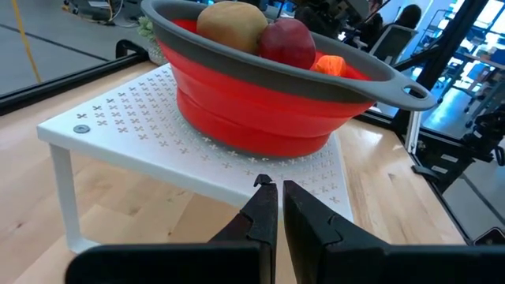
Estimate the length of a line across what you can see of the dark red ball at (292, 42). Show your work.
Physical size ≈ 4.5 cm
Endpoints: (261, 34), (315, 48)
Apparent size = √((315 − 261)² + (48 − 34)²) = 56 px
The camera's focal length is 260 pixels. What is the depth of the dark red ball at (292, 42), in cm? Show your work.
Distance = focal length × physical size / apparent size = 260 × 4.5 / 56 = 20.9 cm
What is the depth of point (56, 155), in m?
0.194
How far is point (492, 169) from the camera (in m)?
3.144
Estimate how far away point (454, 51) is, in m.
0.609
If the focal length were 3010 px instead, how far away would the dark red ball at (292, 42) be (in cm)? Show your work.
Distance = focal length × physical size / apparent size = 3010 × 4.5 / 56 = 241.9 cm
